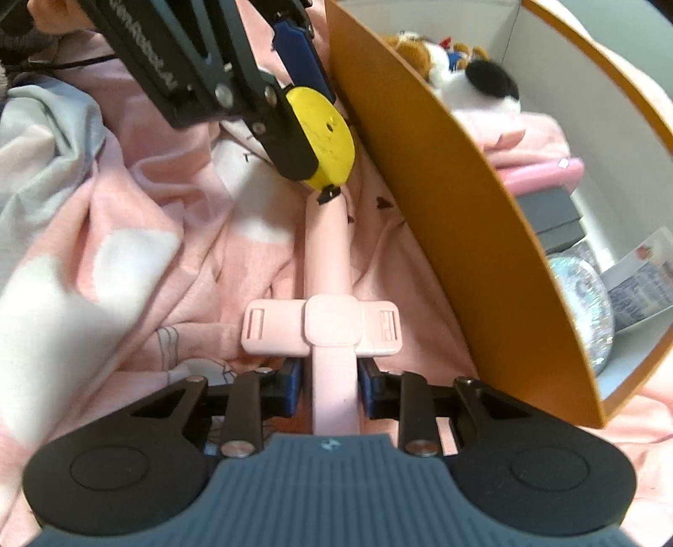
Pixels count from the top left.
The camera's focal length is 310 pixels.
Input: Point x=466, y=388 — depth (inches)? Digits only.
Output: 3.2
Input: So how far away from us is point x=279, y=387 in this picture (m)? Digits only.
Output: 0.098
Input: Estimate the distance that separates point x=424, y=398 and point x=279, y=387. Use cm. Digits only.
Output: 4.6
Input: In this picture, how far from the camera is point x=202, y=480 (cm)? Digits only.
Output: 4.4
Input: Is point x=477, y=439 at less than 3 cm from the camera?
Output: No
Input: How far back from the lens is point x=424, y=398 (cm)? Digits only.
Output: 8.0
